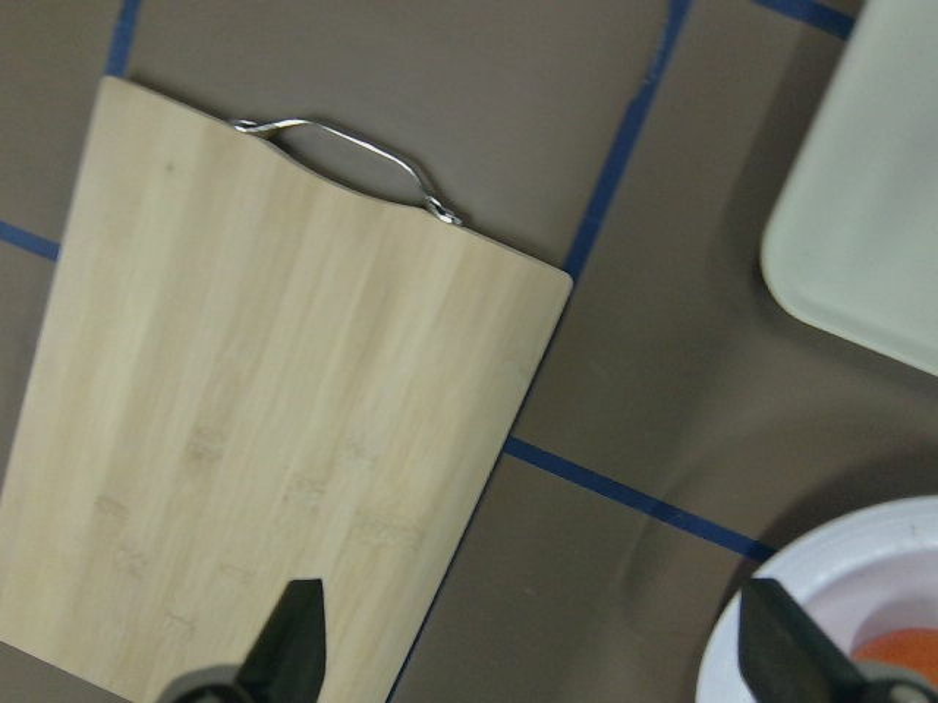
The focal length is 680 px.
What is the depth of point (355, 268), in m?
0.345
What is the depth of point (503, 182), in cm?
33.6
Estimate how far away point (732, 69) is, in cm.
31.5
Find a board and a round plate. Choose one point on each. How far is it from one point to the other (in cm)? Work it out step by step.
Board: pixel (285, 365), depth ≈ 36.0 cm
Round plate: pixel (861, 571), depth ≈ 33.4 cm
Offset across the image ≈ 30.9 cm
Depth offset = 36.0 - 33.4 = 2.6 cm
Distance = sqrt(offset across the image^2 + depth offset^2) = sqrt(30.9^2 + 2.6^2) = 31.0 cm
